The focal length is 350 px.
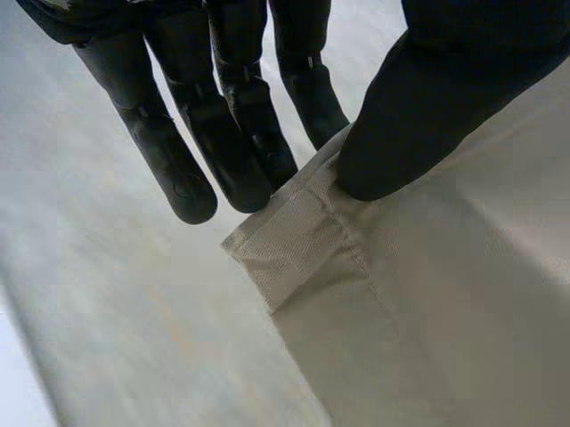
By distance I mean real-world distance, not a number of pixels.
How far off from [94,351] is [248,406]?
0.881 ft

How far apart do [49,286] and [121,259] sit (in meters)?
0.137

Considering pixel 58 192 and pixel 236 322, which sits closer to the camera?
pixel 236 322

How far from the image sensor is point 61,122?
2.367 ft

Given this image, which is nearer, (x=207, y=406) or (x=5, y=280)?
(x=207, y=406)

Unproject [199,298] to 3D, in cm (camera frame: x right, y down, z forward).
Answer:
(-14.2, 13.6, 57.8)

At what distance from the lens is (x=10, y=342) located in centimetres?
58.8

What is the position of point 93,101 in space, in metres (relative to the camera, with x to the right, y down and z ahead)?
(-0.406, -0.242, 0.730)

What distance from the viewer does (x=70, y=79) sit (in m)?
0.756

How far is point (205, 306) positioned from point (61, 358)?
253 millimetres

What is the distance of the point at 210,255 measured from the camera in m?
0.599

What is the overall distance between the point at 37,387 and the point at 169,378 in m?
0.222

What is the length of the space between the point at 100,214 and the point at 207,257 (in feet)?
0.751

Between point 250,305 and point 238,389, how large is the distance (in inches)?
4.91

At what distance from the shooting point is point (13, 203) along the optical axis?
67.4 centimetres

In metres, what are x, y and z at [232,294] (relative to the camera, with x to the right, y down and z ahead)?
(-0.088, 0.129, 0.574)

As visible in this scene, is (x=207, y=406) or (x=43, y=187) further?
(x=43, y=187)

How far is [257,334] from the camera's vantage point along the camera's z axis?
54.9 centimetres

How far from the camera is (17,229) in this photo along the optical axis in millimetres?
655

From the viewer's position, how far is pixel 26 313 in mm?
601

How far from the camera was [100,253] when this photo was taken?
2.041 feet
